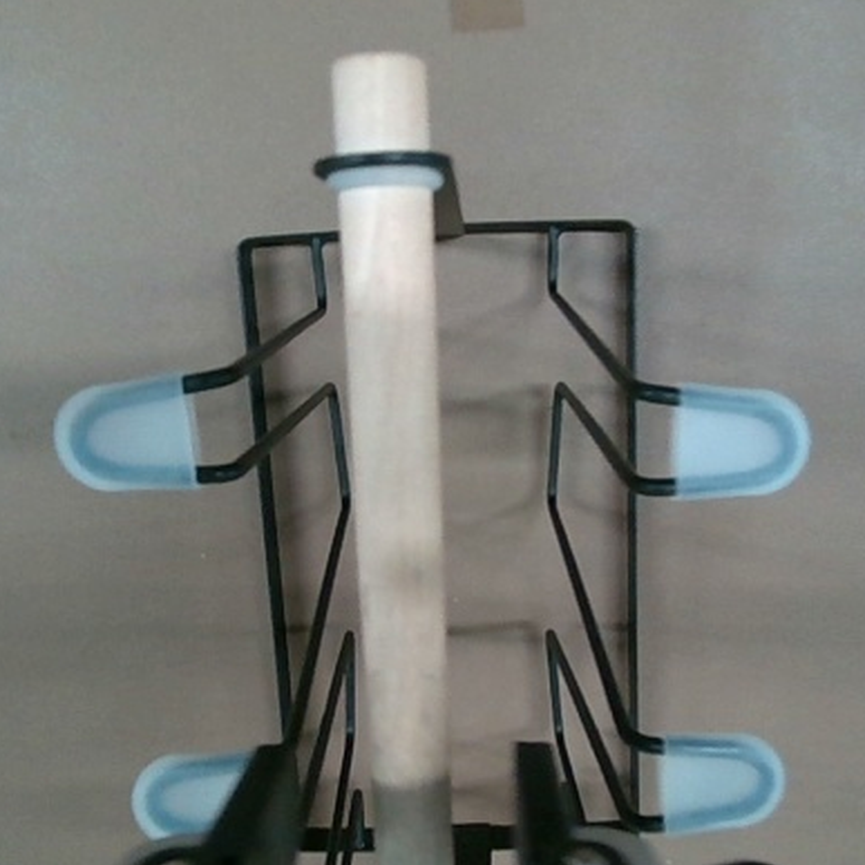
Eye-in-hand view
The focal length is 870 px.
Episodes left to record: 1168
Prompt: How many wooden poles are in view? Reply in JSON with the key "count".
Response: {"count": 1}

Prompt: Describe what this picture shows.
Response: A pale wooden pole passes through a ring at the top of a black wire rack whose looped arms have translucent bluish covers, all against a plain greyish-brown surface.

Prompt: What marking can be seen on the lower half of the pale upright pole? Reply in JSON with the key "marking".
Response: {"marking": "a dark, blurry smudge"}

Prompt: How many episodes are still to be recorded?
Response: 1168 episodes

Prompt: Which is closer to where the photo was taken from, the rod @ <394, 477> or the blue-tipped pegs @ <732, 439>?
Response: The rod is closest.

